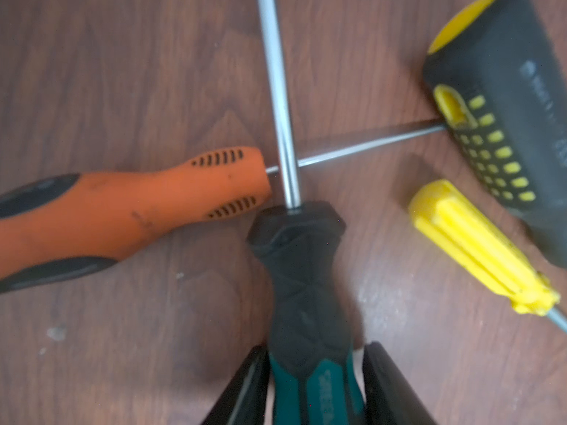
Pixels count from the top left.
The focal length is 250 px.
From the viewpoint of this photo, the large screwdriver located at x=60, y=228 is 57 mm away.
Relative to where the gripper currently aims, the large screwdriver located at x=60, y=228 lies 60 mm left and 59 mm up.
